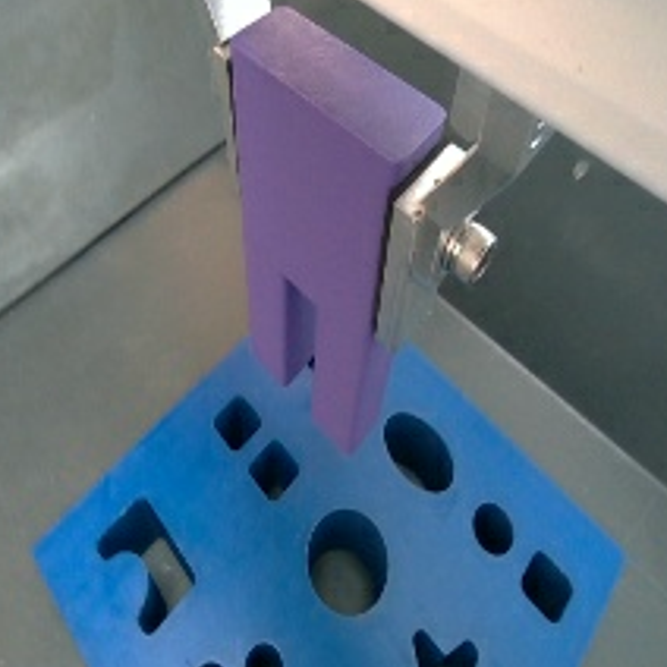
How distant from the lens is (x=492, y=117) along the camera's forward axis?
9.4cm

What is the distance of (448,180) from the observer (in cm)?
10.4

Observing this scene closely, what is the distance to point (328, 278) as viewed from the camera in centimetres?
13.8

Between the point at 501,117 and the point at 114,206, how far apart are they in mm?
405

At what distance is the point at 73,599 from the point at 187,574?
0.071m

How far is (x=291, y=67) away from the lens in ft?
0.385

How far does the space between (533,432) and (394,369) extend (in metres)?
0.120

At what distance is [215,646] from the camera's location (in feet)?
0.773

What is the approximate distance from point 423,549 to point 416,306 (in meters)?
0.171

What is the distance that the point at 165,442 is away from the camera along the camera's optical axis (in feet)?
0.930

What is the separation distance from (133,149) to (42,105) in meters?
0.076

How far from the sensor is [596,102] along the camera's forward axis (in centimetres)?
6.6

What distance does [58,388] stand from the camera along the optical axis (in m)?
0.350

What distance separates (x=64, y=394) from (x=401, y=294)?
31.6cm

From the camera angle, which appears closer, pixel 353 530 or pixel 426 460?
pixel 353 530

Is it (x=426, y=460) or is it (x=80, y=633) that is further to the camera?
(x=426, y=460)

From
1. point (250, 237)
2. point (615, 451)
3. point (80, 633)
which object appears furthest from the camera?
point (615, 451)

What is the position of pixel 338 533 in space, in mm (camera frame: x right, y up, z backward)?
(3, -89, -293)

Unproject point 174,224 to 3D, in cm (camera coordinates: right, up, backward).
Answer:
(-14.3, 7.3, -43.4)

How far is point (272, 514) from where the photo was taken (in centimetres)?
26.9

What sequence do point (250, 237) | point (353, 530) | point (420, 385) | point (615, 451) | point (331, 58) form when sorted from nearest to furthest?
point (331, 58) < point (250, 237) < point (353, 530) < point (420, 385) < point (615, 451)

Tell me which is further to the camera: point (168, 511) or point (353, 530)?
point (353, 530)

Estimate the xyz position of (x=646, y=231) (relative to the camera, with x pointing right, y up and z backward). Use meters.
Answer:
(0.191, 0.047, -0.311)
